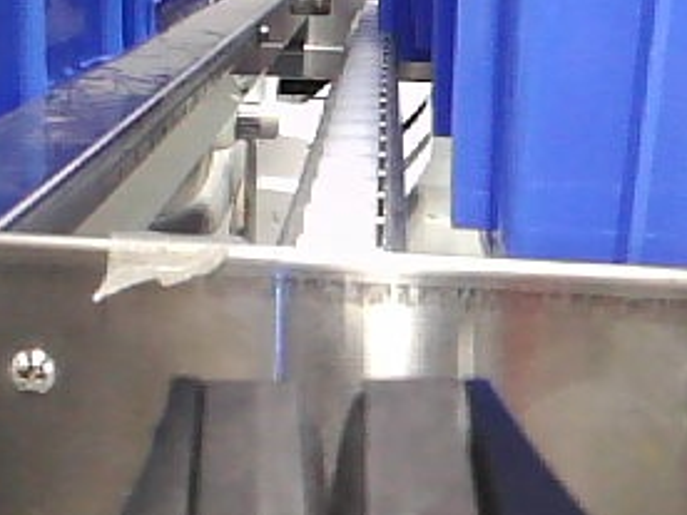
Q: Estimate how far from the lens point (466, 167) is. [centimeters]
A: Approximately 33.0 centimeters.
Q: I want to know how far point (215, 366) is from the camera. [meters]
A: It's about 0.244 meters away.
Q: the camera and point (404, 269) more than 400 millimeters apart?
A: no
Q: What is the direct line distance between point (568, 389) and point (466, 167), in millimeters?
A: ~95 millimeters
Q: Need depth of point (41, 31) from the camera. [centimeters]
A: Looks like 44.3 centimeters.
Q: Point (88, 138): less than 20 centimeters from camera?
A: no
